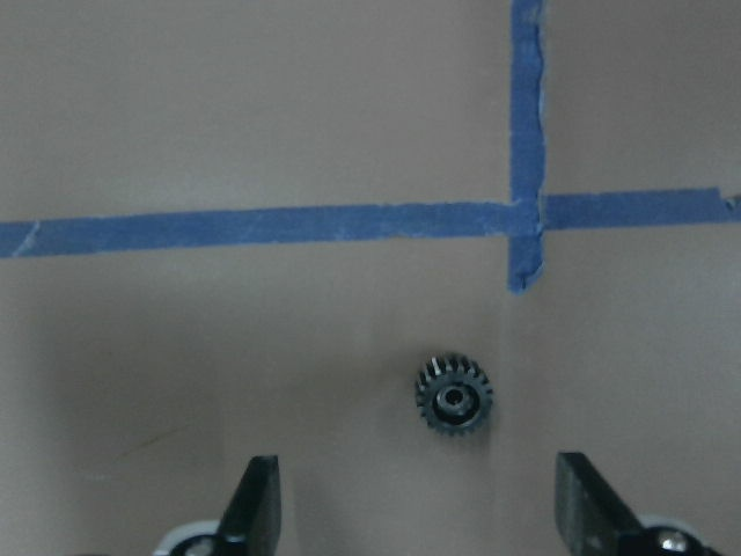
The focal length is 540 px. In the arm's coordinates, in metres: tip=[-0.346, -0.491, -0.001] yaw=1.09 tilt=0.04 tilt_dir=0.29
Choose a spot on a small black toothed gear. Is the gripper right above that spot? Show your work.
Small black toothed gear: at (454, 388)
Where the gripper would land: (413, 464)
Offset right in the picture ≈ 0.011 m
Offset up in the picture ≈ 0.026 m
Picture right, in the arm's axes = (cos(yaw), sin(yaw)) = (cos(1.09), sin(1.09)) = (0.462, 0.887)
Picture up, in the arm's axes = (-sin(yaw), cos(yaw)) = (-0.887, 0.462)
Move = offset right × picture right + offset up × picture up = 0.011 × (0.462, 0.887) + 0.026 × (-0.887, 0.462) = (-0.018, 0.022) m
New position = tip + move = (-0.346, -0.491) + (-0.018, 0.022) = (-0.364, -0.469) m
Length of the move = √((-0.018)² + 0.022²) = 0.028 m
Lined up (within 0.02 m)? 0.028 ≥ 0.02, so no
